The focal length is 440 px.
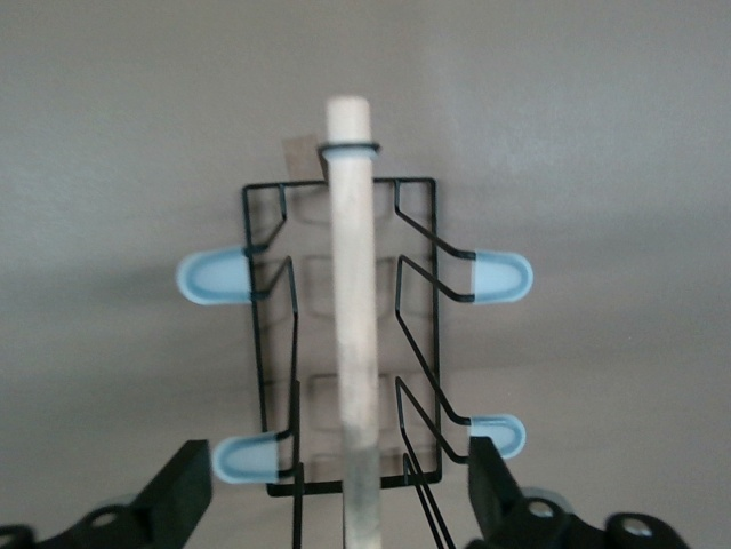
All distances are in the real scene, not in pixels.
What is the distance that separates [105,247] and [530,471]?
0.358 metres

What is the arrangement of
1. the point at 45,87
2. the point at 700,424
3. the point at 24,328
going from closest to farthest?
the point at 45,87, the point at 24,328, the point at 700,424

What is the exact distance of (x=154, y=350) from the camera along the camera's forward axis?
314 millimetres

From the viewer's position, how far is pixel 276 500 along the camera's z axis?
1.105 feet

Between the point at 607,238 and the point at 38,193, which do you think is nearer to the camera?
the point at 38,193

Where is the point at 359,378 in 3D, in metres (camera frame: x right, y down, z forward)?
(-0.004, 0.038, 0.172)

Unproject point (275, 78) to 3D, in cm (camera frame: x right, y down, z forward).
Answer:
(-6.2, -13.4, 29.4)

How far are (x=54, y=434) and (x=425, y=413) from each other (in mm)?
271

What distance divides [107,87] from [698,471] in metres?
0.529

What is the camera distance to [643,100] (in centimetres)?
31.4

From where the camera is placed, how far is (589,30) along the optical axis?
0.305 m

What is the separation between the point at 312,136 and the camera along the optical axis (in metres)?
0.301

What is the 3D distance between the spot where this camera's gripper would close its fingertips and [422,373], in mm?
174

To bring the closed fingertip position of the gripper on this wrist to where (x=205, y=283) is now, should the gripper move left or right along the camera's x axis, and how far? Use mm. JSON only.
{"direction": "left", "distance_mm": 61}

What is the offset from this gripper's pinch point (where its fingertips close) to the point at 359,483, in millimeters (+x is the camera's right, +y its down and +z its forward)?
(6, 20, 14)

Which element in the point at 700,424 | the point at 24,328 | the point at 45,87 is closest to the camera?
the point at 45,87

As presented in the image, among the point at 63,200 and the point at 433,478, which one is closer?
the point at 63,200

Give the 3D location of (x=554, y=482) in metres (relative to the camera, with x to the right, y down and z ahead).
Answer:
(0.149, 0.162, 0.352)

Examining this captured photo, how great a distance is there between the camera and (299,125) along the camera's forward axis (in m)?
0.300

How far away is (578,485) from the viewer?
35.4cm

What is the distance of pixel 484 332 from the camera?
33.0 cm

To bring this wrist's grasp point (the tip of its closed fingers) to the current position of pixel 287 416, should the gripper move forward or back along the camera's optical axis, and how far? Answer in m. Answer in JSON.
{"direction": "forward", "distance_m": 0.164}

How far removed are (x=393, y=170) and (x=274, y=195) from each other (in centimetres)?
8.4

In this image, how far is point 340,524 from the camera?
34.4 centimetres

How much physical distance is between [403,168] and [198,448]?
227mm

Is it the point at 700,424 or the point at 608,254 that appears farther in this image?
the point at 700,424

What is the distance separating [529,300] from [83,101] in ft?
1.103
